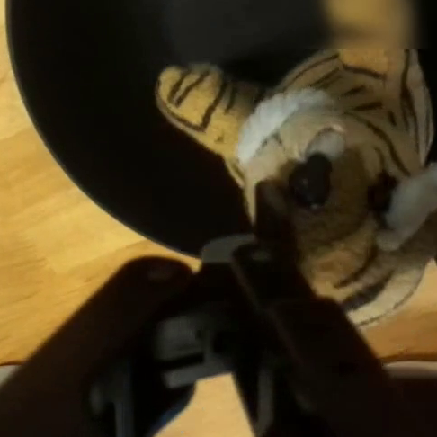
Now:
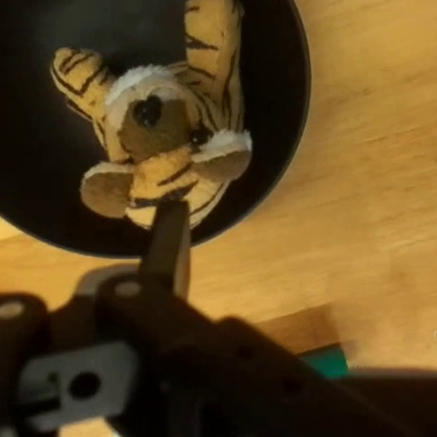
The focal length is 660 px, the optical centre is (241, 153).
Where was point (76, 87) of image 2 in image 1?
moved
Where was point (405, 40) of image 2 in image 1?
out of view
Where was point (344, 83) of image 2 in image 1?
out of view
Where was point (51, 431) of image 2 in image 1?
on the gripper
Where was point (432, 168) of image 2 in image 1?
out of view
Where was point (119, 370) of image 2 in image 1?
on the gripper
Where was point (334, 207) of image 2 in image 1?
out of view
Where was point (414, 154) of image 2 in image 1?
out of view
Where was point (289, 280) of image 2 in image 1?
out of view
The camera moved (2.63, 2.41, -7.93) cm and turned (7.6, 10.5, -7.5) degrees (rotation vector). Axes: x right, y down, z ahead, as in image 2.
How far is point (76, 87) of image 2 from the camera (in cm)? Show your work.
Same point in image 1: it moved, so can't triangulate
Depth ≈ 32.6 cm
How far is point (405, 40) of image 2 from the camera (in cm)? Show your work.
Same point in image 1: out of view, so can't triangulate
Depth ≈ 35.6 cm
